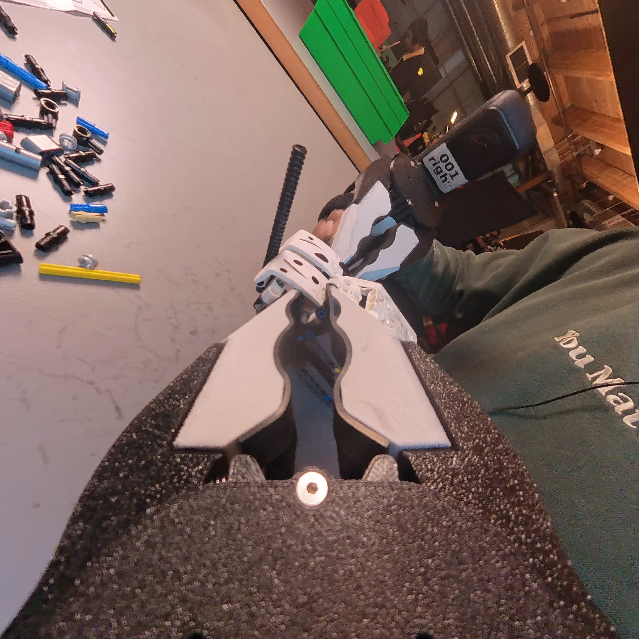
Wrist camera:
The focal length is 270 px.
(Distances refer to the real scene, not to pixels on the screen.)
The distance separating pixel (99, 321) and pixel (446, 62) is roughly 676.3 centimeters.
Between pixel (99, 321) and pixel (192, 204), the greater distance from the camera belongs to pixel (192, 204).
Comparing pixel (446, 62) with pixel (144, 617), the object at greater depth is pixel (446, 62).
Looking through the camera, pixel (585, 479) is about 19.2 centimeters away.
